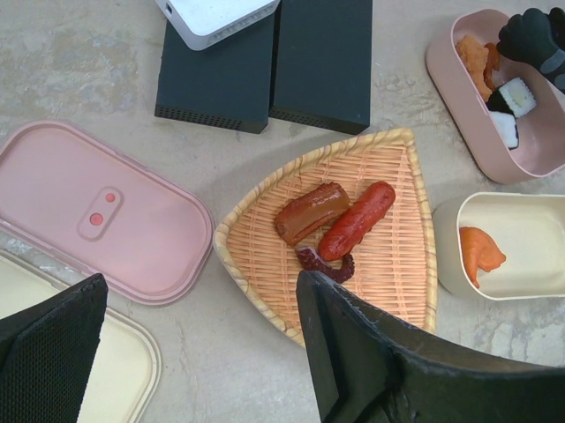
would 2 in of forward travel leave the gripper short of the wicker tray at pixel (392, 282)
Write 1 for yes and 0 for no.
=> 1
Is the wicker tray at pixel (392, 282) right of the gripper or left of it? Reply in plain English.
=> To bring the tool in line with the wicker tray at pixel (392, 282), nudge it right.
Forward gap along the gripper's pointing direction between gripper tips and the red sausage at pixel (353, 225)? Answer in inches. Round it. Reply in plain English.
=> The along-axis distance from the fingertips to the red sausage at pixel (353, 225) works out to 5 in.
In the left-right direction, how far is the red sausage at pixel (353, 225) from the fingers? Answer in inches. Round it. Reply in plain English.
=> To line the gripper up with the red sausage at pixel (353, 225), it needs to move 5 in right.
